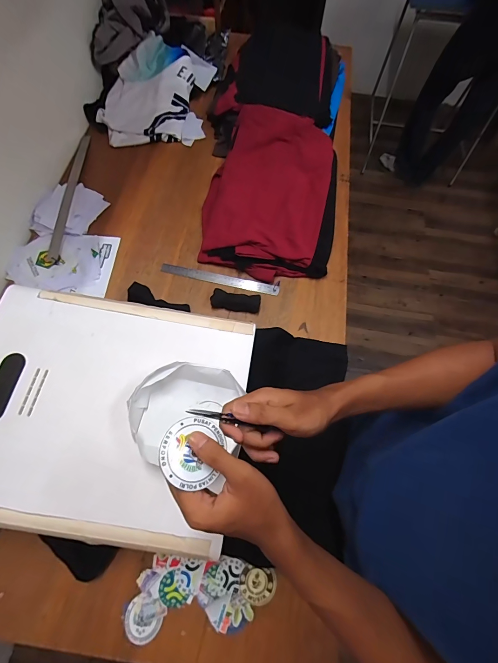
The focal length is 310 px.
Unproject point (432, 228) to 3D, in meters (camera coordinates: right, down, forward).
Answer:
(1.174, -0.658, 1.971)

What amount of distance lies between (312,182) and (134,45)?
77.6 centimetres

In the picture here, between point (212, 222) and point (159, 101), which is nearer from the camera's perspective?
point (212, 222)

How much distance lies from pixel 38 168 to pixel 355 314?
152.9 cm

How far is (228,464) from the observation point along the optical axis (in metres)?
0.293

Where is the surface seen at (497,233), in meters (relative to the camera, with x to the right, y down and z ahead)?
(1.591, -0.629, 1.966)

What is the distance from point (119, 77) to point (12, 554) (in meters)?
1.375

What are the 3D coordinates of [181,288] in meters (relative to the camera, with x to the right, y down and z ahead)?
(-0.180, -0.114, 0.825)

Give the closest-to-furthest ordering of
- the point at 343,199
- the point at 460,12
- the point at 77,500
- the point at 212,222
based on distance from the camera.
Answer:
the point at 77,500, the point at 212,222, the point at 343,199, the point at 460,12

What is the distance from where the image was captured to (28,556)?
0.606 m

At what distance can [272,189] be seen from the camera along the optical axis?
2.889 feet

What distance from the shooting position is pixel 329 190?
928mm

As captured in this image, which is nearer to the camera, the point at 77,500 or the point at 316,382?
the point at 77,500

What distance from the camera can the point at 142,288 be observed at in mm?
789

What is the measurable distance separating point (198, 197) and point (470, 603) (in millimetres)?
995

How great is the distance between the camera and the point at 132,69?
3.431ft

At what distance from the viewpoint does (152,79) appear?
3.492 feet

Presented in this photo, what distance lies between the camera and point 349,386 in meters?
0.371

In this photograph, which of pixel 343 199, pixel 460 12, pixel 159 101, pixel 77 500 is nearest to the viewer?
pixel 77 500

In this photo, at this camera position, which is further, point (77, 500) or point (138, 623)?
point (138, 623)

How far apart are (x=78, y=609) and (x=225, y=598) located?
0.898 ft

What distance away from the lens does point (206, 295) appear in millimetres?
821

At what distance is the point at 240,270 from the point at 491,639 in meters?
0.759
